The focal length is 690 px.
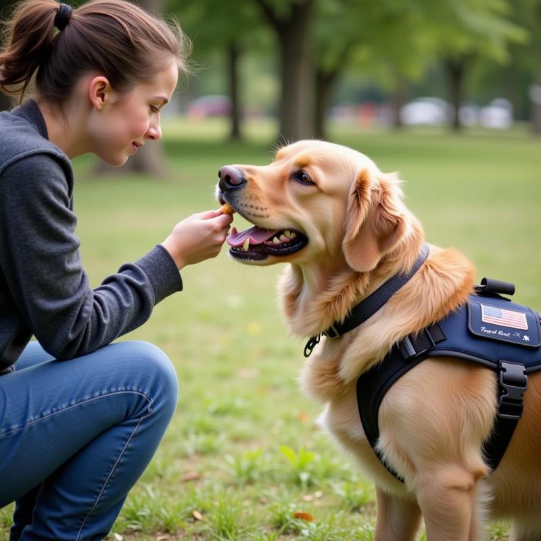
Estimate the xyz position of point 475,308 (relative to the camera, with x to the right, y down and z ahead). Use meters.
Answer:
(0.81, 0.15, 2.77)

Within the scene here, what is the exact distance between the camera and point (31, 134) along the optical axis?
239 centimetres

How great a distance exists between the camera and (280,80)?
25375 millimetres

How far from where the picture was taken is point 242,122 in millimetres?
37031

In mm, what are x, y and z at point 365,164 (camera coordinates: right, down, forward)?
(417, -464, 3047)

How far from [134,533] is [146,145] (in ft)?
48.8

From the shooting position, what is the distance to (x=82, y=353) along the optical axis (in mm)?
2580

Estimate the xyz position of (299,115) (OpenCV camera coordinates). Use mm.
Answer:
(1035, -5462, 24438)

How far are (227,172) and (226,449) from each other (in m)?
1.95

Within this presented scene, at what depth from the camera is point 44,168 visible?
2283mm

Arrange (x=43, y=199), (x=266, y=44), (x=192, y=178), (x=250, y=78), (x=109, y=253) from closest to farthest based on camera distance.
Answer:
(x=43, y=199), (x=109, y=253), (x=192, y=178), (x=266, y=44), (x=250, y=78)

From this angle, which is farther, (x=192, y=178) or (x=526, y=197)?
(x=192, y=178)

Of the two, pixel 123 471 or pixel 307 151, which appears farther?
pixel 307 151

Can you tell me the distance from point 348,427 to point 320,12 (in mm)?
26712

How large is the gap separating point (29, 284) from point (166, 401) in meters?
0.70

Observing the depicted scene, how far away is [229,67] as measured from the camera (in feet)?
117

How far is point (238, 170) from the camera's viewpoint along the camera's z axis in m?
3.09

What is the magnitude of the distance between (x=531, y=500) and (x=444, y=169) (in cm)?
1903

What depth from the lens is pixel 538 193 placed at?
15.2 m

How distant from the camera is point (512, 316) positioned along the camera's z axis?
9.07 feet

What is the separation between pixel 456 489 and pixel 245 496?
1415 mm

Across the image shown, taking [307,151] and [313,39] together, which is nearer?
[307,151]

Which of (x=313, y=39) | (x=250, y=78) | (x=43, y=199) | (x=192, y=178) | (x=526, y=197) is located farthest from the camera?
(x=250, y=78)
